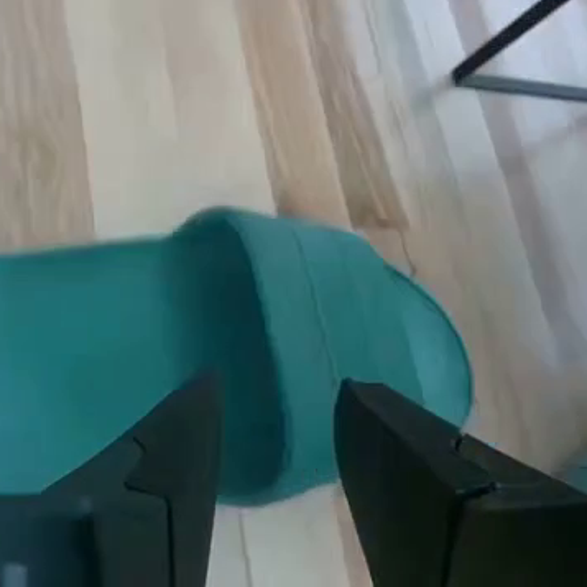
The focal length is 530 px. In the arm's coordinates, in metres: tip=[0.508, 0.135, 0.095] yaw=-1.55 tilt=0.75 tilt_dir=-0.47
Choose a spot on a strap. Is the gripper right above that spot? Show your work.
Strap: pixel (265, 308)
Spot straight below the gripper: (139, 415)
Gap right in the picture ≈ 0.021 m
Gap up in the picture ≈ 0.029 m
Picture right, in the arm's axes = (cos(yaw), sin(yaw)) = (cos(-1.55), sin(-1.55)) = (0.021, -1.000)
Picture up, in the arm's axes = (-sin(yaw), cos(yaw)) = (1.000, 0.021)
Move = gap right × picture right + gap up × picture up = 0.021 × (0.021, -1.000) + 0.029 × (1.000, 0.021) = (0.029, -0.020) m
Target = tip + move = (0.508, 0.135) + (0.029, -0.020) = (0.537, 0.115) m
Distance to move = √(0.029² + (-0.020)²) = 0.035 m
Lined up (within 0.02 m)? 0.035 ≥ 0.02, so no
